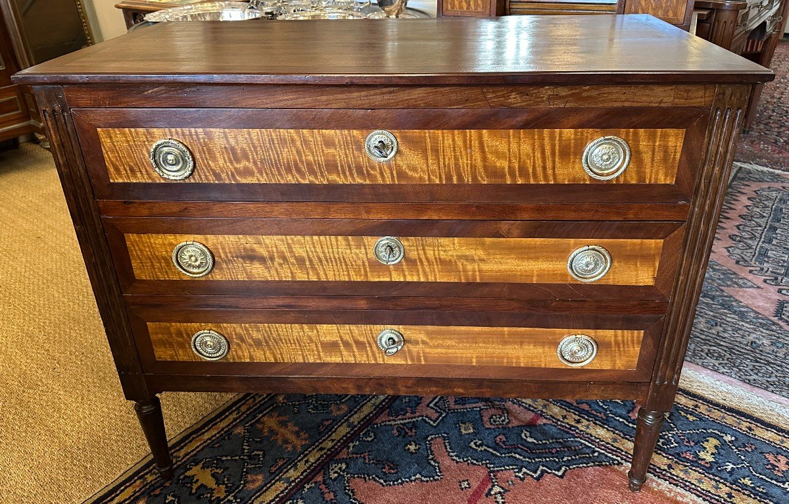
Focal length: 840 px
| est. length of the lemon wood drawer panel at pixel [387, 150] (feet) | 3.2 |
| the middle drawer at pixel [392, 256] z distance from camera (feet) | 4.8 |
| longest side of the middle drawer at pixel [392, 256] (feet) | 3.2 |
